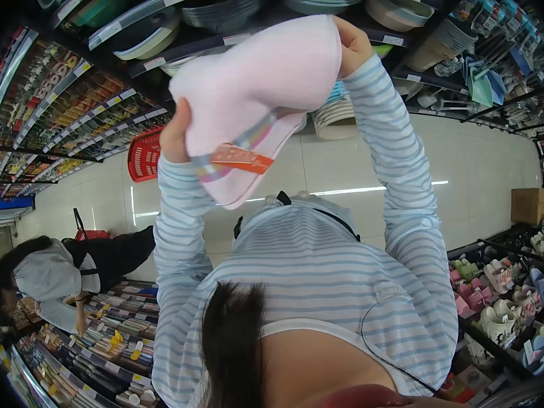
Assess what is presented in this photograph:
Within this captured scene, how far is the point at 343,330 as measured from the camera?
16.1 cm

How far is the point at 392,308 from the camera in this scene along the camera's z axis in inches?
6.77

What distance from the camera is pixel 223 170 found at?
0.218 meters

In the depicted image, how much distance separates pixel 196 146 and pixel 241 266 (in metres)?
0.154

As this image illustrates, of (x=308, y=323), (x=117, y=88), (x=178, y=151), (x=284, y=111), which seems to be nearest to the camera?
(x=308, y=323)

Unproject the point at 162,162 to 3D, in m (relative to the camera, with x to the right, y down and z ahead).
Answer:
(-0.133, -0.051, 0.227)

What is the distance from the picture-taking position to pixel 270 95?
15.9 centimetres

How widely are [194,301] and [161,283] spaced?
9.3 centimetres

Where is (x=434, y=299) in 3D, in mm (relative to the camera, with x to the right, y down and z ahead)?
(180, 106, 163)

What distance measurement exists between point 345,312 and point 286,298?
0.063 m

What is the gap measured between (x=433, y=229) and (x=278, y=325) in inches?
9.92

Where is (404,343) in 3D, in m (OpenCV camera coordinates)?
(0.127, 0.136, 0.139)

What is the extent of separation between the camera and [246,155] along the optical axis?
22.1 cm

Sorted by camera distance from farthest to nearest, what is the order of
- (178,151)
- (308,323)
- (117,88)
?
1. (117,88)
2. (178,151)
3. (308,323)

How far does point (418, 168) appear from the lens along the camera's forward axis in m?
0.244

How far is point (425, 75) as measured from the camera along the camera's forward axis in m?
0.748

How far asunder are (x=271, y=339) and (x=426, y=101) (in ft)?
5.489

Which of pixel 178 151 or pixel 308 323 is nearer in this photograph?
pixel 308 323

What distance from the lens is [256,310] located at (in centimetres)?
19.2

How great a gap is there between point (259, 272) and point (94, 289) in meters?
1.020

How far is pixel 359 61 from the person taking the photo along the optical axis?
17.7 centimetres

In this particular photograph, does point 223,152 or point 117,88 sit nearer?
point 223,152
